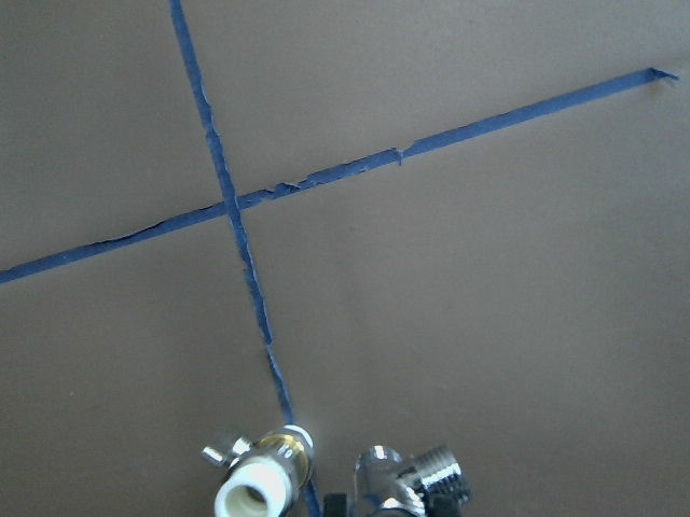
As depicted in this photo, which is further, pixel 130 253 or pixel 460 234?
pixel 130 253

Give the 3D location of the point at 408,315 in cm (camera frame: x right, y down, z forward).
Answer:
(4.3, 4.0, 34.6)

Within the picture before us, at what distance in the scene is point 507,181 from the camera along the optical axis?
34.3 cm

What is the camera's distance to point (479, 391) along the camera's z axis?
0.338 meters

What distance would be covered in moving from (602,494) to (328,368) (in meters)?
0.197

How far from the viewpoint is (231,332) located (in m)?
0.360

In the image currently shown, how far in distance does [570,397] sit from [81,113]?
0.411m

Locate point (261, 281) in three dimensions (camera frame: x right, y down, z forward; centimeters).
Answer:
(-6.1, 1.8, 36.0)

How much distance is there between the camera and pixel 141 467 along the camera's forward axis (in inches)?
14.25

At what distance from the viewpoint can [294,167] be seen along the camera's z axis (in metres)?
0.361

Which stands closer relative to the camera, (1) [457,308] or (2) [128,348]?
(1) [457,308]

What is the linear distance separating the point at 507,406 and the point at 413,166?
176 mm

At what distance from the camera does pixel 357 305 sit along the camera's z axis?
0.351 metres

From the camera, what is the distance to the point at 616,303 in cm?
33.1

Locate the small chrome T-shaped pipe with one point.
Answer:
(410, 483)

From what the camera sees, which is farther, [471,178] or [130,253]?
[130,253]

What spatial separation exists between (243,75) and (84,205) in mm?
155

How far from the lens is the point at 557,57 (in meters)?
0.344
